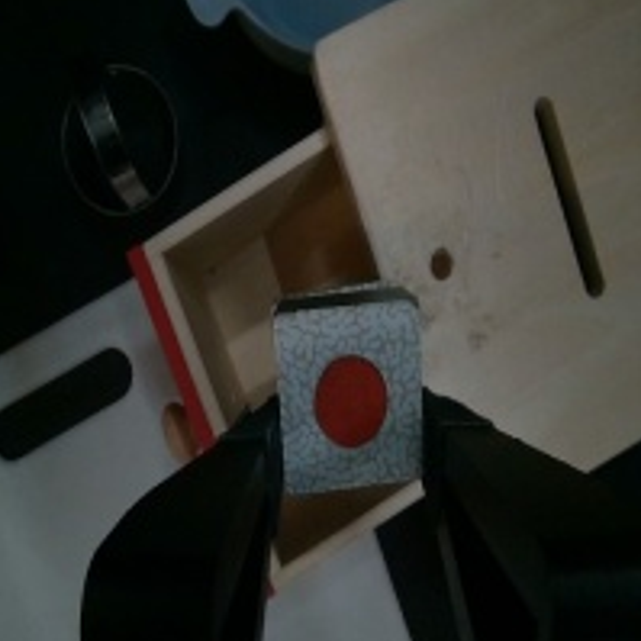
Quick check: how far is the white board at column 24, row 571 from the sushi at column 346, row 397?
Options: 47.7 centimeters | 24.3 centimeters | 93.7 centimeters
24.3 centimeters
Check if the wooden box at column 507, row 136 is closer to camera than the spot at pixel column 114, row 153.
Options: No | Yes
Yes
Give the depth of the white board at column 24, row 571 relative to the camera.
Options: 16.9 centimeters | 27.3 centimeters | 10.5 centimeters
27.3 centimeters
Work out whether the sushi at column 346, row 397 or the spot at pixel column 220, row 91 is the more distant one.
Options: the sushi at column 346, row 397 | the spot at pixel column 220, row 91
the spot at pixel column 220, row 91
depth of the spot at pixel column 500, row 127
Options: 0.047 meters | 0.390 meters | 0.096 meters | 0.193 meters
0.193 meters
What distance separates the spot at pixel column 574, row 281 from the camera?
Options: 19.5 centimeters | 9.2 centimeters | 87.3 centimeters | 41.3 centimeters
19.5 centimeters
